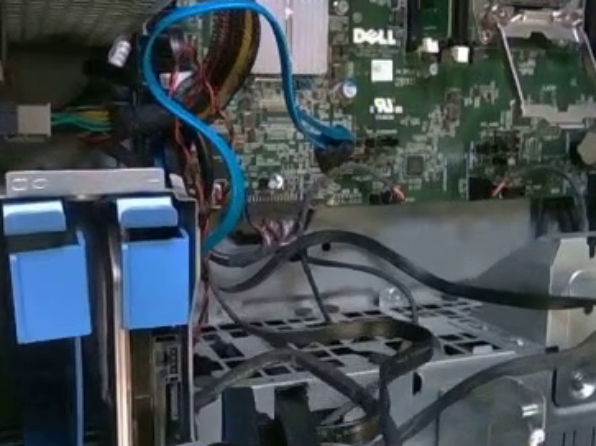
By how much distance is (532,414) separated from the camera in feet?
0.836

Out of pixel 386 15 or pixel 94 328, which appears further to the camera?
pixel 386 15

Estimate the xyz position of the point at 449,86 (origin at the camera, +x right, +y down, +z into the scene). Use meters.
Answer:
(0.085, -0.078, 0.384)

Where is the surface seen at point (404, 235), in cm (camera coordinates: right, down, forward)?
(6.2, 0.7, 40.1)

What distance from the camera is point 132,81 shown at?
256 millimetres

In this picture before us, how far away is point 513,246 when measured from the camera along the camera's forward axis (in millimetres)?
434

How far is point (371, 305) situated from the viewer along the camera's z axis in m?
0.389

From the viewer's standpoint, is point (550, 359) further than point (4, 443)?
Yes

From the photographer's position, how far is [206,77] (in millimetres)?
264

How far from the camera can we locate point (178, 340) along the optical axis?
198 millimetres

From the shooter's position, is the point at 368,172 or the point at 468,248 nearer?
the point at 368,172

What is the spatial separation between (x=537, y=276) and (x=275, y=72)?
16.3 centimetres

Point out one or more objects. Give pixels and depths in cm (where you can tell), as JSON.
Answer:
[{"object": "disk", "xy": [161, 377], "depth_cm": 19.7}, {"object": "blue cable", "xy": [227, 158]}]

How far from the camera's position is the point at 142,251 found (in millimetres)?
184

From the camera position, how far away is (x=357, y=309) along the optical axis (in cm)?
38.2

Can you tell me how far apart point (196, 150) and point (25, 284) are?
10.4 cm

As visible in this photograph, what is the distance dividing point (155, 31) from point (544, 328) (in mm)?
232

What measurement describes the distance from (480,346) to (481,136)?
13.6 cm
